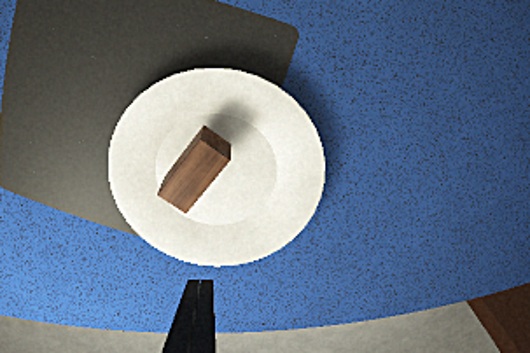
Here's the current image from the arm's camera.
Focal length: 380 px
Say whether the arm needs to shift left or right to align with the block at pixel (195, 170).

Left.

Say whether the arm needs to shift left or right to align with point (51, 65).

Left.

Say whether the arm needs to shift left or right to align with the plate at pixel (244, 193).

Right.

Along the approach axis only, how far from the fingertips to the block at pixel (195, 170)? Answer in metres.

0.212 metres.

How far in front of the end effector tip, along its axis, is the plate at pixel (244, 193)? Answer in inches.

10.1 inches.

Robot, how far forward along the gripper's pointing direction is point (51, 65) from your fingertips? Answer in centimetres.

25.2 centimetres.

